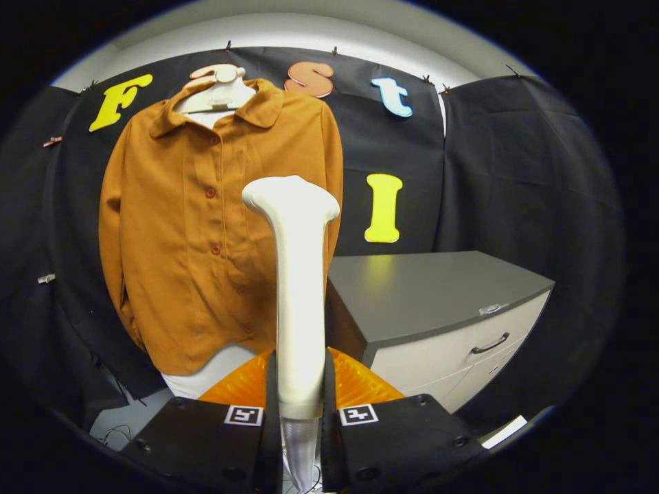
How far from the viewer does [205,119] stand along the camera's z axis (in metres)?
0.273

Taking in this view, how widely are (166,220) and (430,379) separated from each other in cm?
49.4

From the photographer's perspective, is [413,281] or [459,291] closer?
[459,291]

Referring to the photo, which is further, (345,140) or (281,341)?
(345,140)

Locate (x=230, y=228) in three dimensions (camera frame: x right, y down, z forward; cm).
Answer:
(-14.5, -3.3, 30.9)

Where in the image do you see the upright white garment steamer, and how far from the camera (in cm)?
[298, 275], 13.0 cm

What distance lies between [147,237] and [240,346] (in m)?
0.266

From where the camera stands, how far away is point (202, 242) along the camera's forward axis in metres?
0.302

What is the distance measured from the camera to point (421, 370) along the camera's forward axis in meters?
0.240

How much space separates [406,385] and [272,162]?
0.428 metres

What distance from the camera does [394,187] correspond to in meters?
0.871

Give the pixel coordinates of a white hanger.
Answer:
(217, 93)

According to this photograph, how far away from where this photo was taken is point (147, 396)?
2.205 feet

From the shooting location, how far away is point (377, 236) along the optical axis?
0.899 m

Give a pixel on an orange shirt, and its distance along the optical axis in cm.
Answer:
[182, 240], 29.1 cm

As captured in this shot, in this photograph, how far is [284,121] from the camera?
313 millimetres

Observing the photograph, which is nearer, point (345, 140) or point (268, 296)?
point (268, 296)

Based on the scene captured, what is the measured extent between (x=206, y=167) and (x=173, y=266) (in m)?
0.187

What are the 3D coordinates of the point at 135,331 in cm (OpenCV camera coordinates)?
(-39.1, 19.8, 29.8)

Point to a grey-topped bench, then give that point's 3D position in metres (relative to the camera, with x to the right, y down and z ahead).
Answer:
[428,288], at (0.162, 0.074, 0.333)

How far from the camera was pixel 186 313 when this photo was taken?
0.982ft
